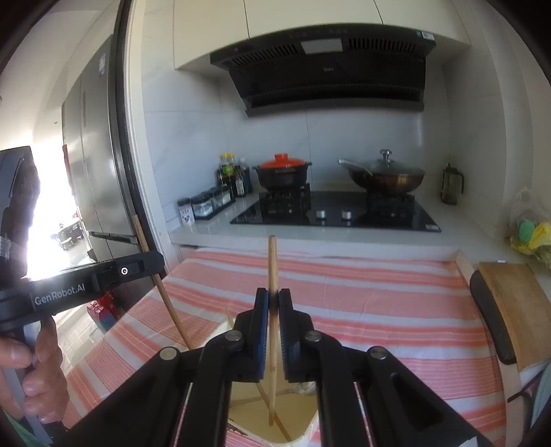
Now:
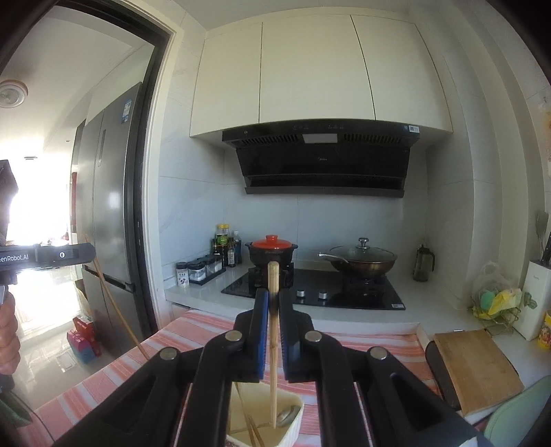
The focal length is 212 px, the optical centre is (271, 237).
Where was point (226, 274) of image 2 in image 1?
[236, 205]
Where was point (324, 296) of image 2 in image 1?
[349, 215]
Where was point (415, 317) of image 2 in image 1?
[452, 241]
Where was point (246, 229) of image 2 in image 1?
[253, 154]
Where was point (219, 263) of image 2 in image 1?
[226, 194]
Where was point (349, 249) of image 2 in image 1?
[370, 163]
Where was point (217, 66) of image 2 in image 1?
out of view
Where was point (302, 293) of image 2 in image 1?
[322, 214]
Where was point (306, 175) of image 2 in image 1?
[312, 88]
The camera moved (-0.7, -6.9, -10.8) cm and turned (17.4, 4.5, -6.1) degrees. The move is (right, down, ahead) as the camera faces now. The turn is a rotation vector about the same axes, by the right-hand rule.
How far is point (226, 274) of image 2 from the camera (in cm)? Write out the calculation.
Match in image 1: (236, 205)
Lens distortion: small
With the camera's turn undone = (236, 205) rotated by (-17.4, -4.5, 6.1) degrees = (219, 265)
Shift in y = 265 - 274 = -9 px, too small to triangulate
Depth by eye: about 108.7 cm
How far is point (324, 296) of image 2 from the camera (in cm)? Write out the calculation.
Match in image 1: (349, 215)
Lens distortion: small
With the camera's turn undone = (349, 215) rotated by (-17.4, -4.5, 6.1) degrees = (330, 287)
Shift in y = 287 - 296 = -9 px, too small to triangulate
Depth by eye: about 77.9 cm
